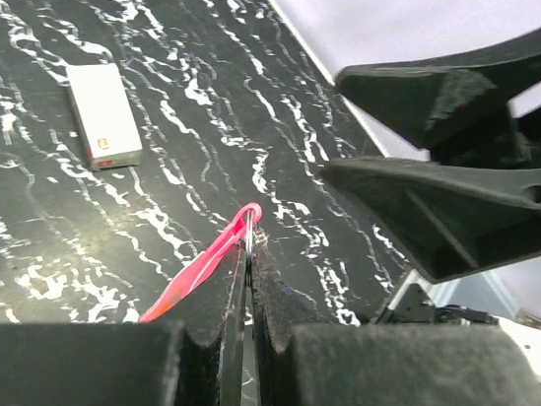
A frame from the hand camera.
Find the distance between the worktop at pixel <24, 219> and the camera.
38.1 centimeters
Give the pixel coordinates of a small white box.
<102, 128>
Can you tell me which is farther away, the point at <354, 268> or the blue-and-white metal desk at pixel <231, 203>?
I can't answer that: there isn't a blue-and-white metal desk in the photo.
